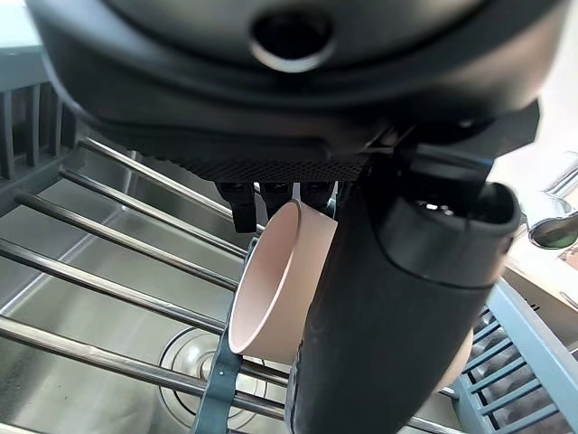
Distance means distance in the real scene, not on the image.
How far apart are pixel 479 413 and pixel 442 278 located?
213mm

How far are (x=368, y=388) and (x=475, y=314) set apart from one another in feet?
0.099

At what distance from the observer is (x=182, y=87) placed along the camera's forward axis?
0.139 ft

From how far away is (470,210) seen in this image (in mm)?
54

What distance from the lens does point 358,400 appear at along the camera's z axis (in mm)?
67

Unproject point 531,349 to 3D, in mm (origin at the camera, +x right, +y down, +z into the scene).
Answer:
(157, 83, 184)

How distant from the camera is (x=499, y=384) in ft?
0.628

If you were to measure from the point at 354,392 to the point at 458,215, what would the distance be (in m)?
0.049

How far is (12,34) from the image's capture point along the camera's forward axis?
0.437ft

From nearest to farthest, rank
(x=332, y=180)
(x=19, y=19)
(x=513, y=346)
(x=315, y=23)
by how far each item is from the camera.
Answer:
(x=315, y=23), (x=332, y=180), (x=19, y=19), (x=513, y=346)

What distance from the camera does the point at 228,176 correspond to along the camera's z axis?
3.50 inches

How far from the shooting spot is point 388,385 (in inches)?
2.48

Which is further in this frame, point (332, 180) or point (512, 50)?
point (332, 180)

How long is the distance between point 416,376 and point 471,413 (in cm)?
19.5

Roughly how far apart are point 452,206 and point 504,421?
0.208 metres

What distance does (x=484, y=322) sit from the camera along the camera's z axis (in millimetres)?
218

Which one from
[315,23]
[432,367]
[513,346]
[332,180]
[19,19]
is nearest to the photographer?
[315,23]

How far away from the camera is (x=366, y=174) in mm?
63

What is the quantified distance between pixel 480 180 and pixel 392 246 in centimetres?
2.1

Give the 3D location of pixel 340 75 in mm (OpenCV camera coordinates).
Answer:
(6, -23, 42)

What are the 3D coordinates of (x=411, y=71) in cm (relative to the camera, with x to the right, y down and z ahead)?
(1.6, -2.3, 4.1)

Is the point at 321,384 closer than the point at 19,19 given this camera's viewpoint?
Yes
